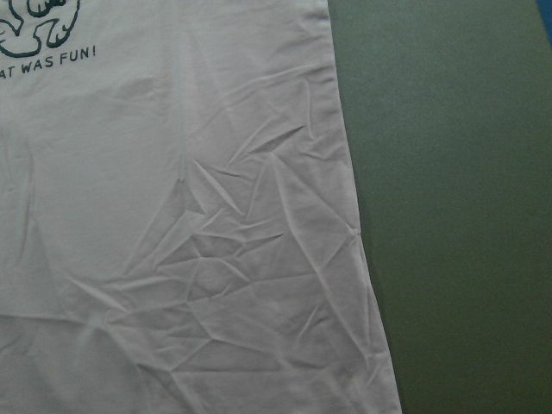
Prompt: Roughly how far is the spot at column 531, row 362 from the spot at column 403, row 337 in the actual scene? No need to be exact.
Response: 65 mm

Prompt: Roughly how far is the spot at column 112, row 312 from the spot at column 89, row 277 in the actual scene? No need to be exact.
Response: 31 mm

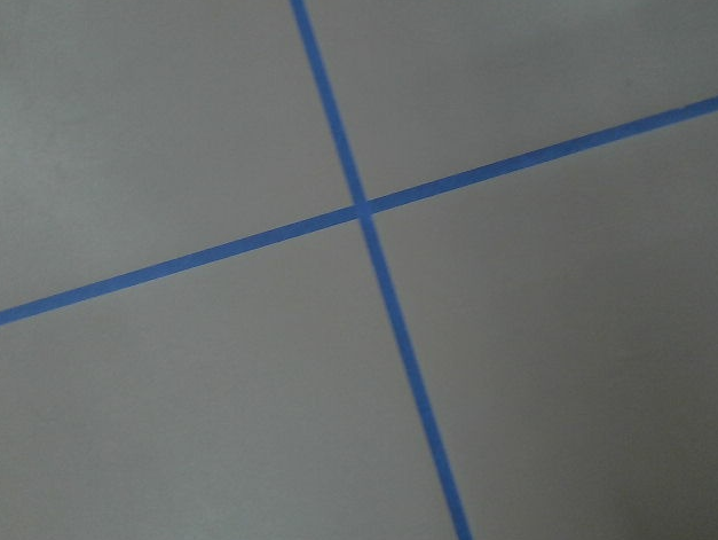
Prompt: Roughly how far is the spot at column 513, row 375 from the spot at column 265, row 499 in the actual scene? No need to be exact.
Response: 194 mm

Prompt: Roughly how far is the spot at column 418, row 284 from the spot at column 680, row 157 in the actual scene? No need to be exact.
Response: 202 mm

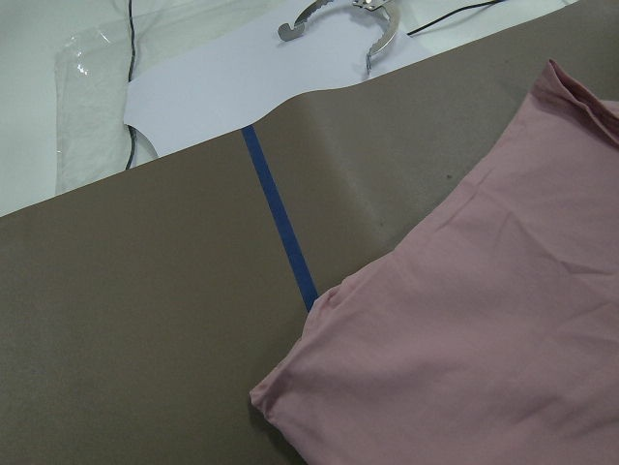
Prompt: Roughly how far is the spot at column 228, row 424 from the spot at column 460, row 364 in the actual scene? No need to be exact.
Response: 136 mm

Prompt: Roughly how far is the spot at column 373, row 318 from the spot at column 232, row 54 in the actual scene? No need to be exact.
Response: 436 mm

